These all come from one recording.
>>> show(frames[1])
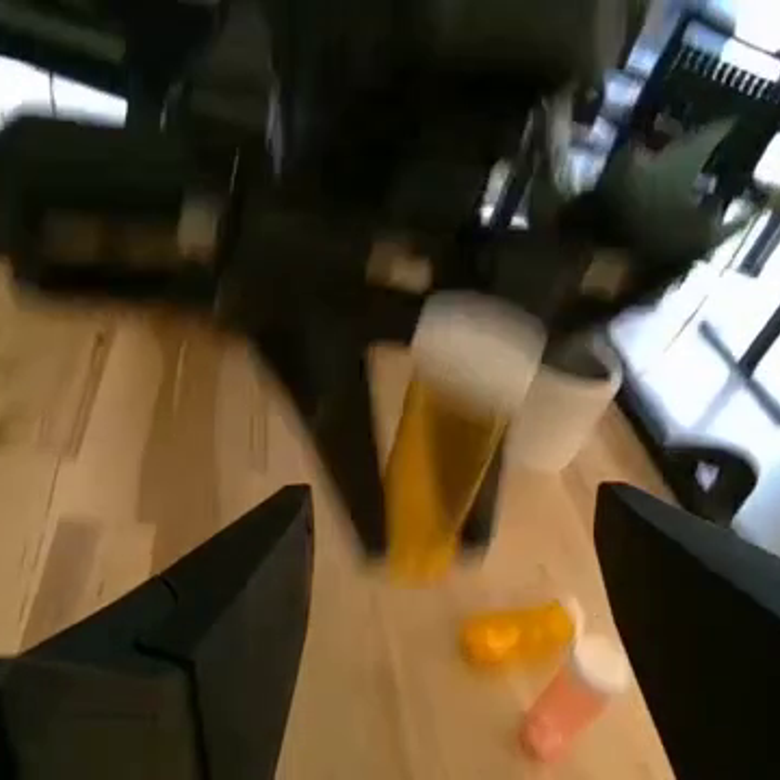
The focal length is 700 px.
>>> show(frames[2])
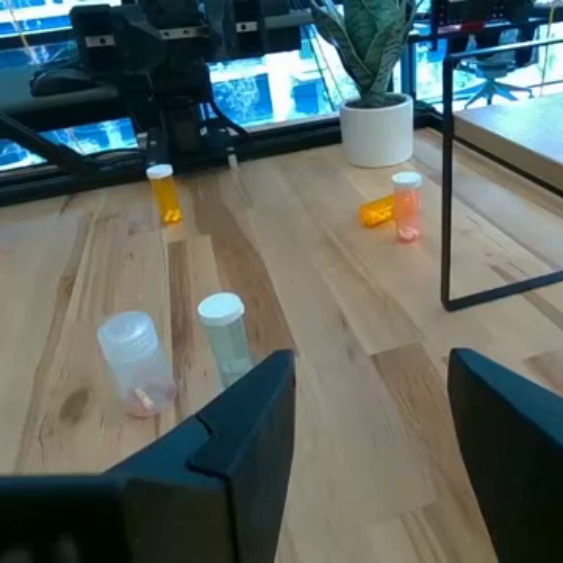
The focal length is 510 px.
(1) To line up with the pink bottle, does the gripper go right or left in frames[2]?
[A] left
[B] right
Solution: B
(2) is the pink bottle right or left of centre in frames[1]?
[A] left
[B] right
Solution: B
